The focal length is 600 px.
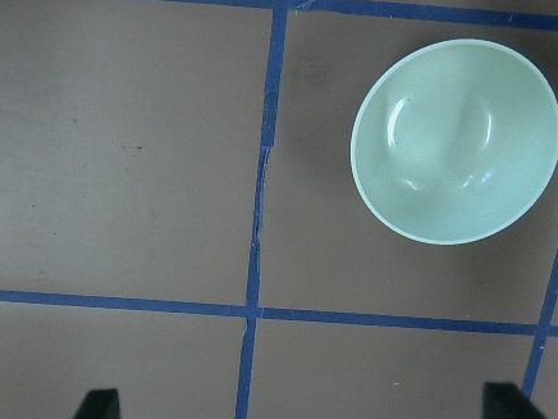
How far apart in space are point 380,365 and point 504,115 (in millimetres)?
226

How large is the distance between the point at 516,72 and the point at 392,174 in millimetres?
107

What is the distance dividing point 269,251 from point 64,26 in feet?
0.731

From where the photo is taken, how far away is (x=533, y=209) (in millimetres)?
466

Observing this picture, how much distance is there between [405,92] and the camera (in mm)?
424

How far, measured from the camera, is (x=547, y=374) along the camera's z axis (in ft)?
1.696

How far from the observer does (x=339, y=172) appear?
448mm

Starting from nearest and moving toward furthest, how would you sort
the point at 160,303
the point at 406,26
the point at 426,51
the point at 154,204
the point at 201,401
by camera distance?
1. the point at 426,51
2. the point at 406,26
3. the point at 154,204
4. the point at 160,303
5. the point at 201,401

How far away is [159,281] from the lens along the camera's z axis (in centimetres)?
47.2

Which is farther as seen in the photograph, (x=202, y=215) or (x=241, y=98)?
(x=202, y=215)

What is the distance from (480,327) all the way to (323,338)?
0.422 feet

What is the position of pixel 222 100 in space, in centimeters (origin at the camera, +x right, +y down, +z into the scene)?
(-4.1, -7.8, 42.5)

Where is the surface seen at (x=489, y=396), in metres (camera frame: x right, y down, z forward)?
(0.050, 0.044, 0.146)

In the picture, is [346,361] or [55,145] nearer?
[55,145]

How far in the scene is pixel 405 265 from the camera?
477 mm

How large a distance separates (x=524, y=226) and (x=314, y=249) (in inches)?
6.42

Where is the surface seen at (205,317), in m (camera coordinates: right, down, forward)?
(-0.060, 0.087, 0.485)

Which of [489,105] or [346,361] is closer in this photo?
[489,105]

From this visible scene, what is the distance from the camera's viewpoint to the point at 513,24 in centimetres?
41.7

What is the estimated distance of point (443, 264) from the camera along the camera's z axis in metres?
0.478

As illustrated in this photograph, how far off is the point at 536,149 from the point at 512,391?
0.978ft

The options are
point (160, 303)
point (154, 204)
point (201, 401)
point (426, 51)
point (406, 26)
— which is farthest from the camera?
point (201, 401)

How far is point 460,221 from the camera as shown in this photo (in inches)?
16.70
